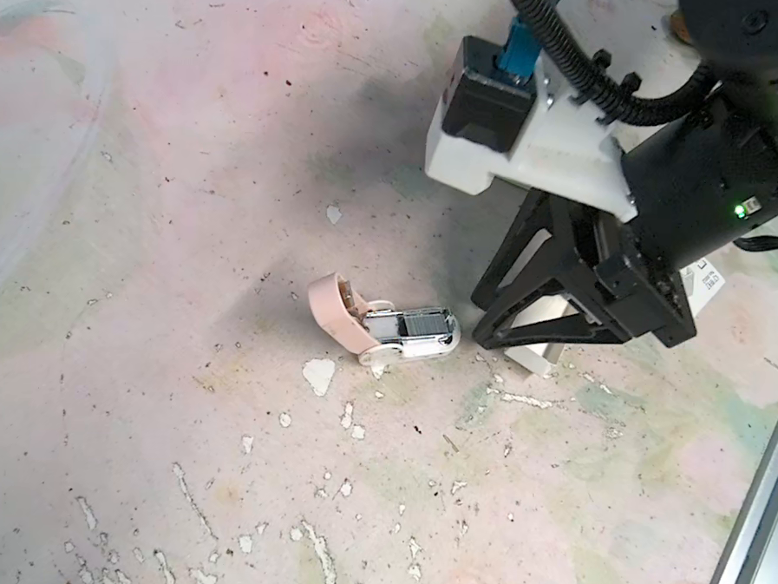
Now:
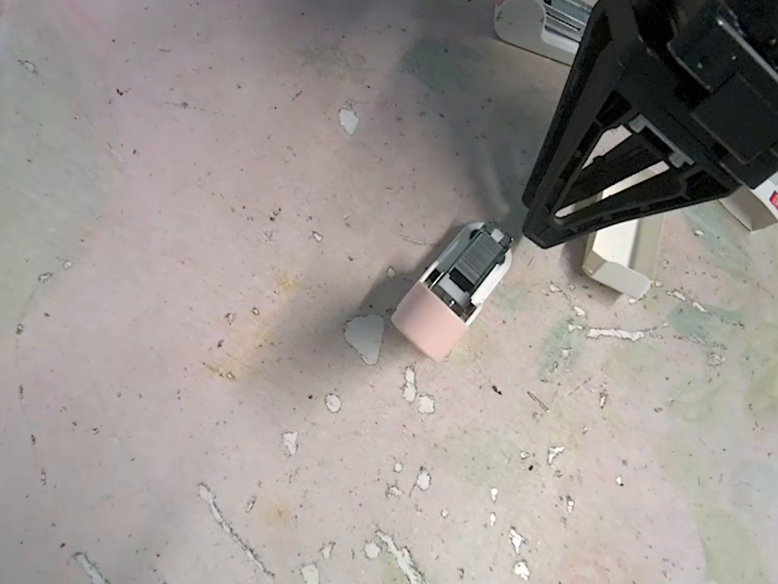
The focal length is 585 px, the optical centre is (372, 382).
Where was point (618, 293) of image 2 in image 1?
[530, 372]
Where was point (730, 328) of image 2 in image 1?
[632, 410]
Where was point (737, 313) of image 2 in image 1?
[640, 398]
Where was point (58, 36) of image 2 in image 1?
[131, 136]
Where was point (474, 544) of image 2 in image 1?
[378, 545]
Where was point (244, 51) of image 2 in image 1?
[262, 157]
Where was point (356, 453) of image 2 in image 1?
[295, 460]
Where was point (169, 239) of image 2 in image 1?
[183, 285]
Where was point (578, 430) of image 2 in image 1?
[481, 471]
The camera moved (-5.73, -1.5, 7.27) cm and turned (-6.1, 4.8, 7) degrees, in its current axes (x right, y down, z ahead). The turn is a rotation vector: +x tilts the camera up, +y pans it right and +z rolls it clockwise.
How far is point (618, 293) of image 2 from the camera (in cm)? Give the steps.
Match in image 1: (530, 372)
Lens distortion: small
Without the rotation = (530, 372) rotated by (6.1, -4.8, -7) degrees = (474, 294)
Disparity in x = 474 − 618 = -144 px
Pixels from centre = 474 − 372 = 102 px
Depth = (focal length × move right − pixels from centre × move ahead) ÷ disparity = (585 × (-5.73) − 102 × 7.27) ÷ (-144) = (-3352.05 − 741.54) ÷ (-144) = -4093.59 ÷ (-144) = 28.4 cm
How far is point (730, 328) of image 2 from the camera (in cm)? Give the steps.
Match in image 1: (632, 410)
Lens distortion: small
Without the rotation = (632, 410) rotated by (6.1, -4.8, -7) degrees = (574, 320)
Disparity in x = 574 − 730 = -156 px
Pixels from centre = 574 − 372 = 202 px
Depth = (focal length × move right − pixels from centre × move ahead) ÷ disparity = (585 × (-5.73) − 202 × 7.27) ÷ (-156) = (-3352.05 − 1468.54) ÷ (-156) = -4820.59 ÷ (-156) = 30.9 cm
